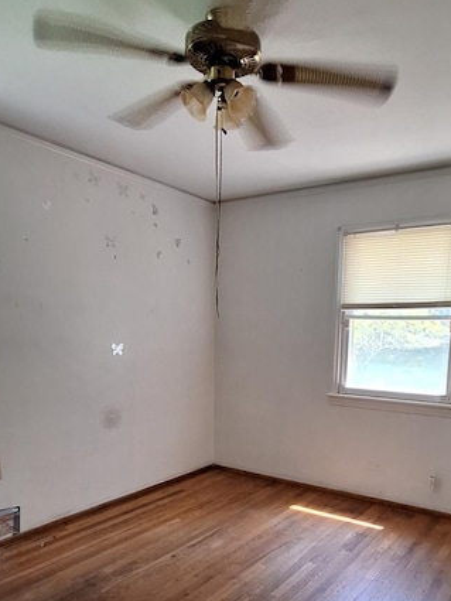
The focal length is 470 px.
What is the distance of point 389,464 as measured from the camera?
11.1 feet

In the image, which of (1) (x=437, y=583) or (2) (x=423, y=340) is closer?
(1) (x=437, y=583)

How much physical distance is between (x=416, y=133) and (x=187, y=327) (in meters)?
2.24

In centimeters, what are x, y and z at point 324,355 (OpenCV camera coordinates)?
(83, 49, 379)

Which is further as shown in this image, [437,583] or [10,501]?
[10,501]

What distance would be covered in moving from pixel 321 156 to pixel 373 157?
0.35 metres

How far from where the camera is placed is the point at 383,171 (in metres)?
3.59

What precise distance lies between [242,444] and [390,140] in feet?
8.86

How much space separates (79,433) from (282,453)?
1742 millimetres

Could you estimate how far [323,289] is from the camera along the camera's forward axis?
3857 millimetres

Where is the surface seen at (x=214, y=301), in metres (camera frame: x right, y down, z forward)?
(-0.08, 0.07, 4.45)

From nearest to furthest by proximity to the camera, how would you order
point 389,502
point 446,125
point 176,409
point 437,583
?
point 437,583, point 446,125, point 389,502, point 176,409

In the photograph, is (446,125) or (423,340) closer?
(446,125)

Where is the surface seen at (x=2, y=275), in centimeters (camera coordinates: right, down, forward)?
(-130, -9, 296)

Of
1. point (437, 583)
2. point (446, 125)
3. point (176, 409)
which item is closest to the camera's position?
point (437, 583)

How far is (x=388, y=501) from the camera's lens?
11.0 feet

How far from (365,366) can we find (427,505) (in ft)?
3.82

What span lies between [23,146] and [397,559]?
335cm

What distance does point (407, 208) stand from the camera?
3.55m

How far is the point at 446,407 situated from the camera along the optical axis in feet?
10.4

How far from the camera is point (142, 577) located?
2322 mm

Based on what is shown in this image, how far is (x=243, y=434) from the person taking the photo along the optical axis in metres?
4.22

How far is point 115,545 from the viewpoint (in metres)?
2.73
